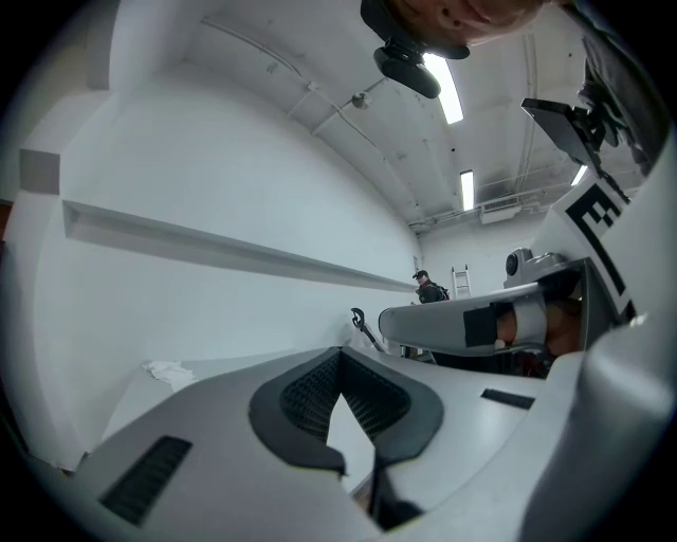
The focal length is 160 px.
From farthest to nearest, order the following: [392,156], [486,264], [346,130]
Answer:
[486,264], [392,156], [346,130]

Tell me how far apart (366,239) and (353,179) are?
0.945 metres

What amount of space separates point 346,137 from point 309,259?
1.764m

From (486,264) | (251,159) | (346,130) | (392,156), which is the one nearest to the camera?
(251,159)

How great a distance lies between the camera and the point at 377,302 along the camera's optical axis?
230.8cm

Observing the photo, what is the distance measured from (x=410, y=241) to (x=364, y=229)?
87.73 inches

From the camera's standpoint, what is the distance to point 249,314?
1005mm

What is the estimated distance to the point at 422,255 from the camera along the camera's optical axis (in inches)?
169.46

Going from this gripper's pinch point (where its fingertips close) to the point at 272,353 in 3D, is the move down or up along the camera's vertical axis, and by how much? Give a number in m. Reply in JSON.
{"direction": "down", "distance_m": 0.558}

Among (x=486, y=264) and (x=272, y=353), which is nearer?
(x=272, y=353)

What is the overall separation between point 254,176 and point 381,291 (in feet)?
7.272

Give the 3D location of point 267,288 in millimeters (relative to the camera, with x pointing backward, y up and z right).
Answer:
(-1142, -133, -541)

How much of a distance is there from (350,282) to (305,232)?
0.872 metres

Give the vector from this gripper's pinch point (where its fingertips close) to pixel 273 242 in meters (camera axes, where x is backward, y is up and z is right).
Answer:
(-0.964, 0.251, -0.470)

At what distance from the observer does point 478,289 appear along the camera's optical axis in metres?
3.212

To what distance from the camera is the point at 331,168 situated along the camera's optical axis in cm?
177.4

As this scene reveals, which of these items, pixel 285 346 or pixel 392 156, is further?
pixel 392 156

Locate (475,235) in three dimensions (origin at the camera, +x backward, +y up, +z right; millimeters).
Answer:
(-3398, 932, 3598)

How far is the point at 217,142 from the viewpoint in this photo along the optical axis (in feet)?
2.570

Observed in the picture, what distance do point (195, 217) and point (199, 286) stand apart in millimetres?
411

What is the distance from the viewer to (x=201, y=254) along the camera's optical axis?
827 millimetres

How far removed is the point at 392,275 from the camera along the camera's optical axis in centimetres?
254.6

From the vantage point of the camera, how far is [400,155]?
7.026 feet

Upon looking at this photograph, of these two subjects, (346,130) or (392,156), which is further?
(392,156)

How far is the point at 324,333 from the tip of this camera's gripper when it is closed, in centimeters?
147.9

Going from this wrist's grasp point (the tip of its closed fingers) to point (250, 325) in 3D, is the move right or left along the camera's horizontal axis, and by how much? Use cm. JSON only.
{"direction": "left", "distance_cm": 62.3}

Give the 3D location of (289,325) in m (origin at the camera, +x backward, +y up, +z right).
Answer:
(-1.224, -0.443, -0.400)
